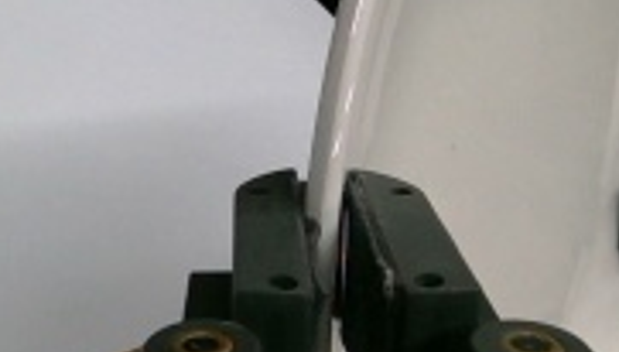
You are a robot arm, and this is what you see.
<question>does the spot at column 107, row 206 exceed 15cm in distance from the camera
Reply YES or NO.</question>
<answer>YES</answer>
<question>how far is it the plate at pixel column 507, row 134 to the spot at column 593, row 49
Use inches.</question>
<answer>1.7in</answer>
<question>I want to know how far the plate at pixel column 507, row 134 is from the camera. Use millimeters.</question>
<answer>188mm</answer>
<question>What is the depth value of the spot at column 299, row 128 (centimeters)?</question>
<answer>44.1cm</answer>
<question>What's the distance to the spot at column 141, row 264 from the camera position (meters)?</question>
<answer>0.290m</answer>
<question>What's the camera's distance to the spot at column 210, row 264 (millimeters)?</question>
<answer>313mm</answer>
